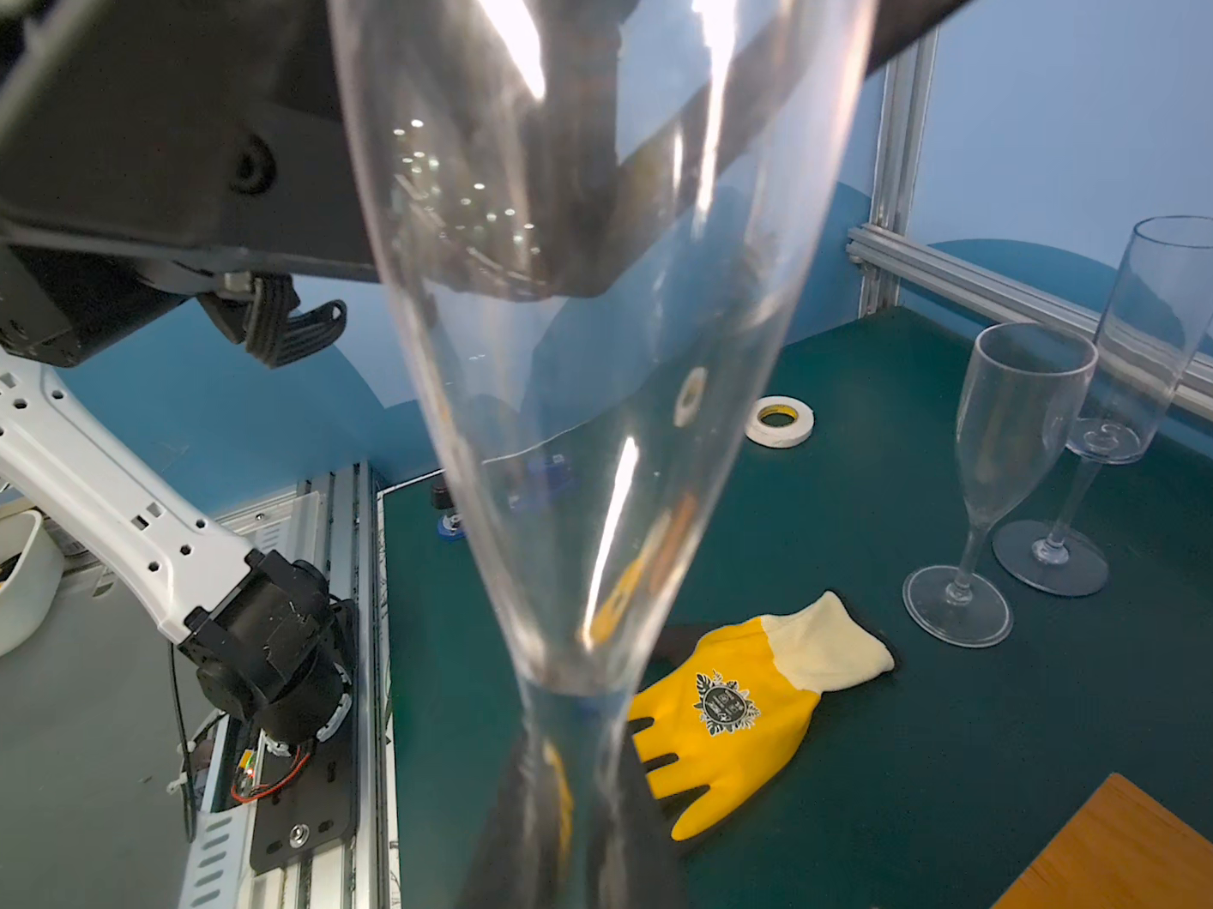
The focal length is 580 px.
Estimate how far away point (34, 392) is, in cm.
32.0
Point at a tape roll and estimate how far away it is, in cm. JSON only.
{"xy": [783, 436], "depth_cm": 62.1}
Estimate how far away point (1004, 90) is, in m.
0.58
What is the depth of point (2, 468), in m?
0.32
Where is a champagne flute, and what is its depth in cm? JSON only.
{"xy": [1028, 375], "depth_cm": 30.5}
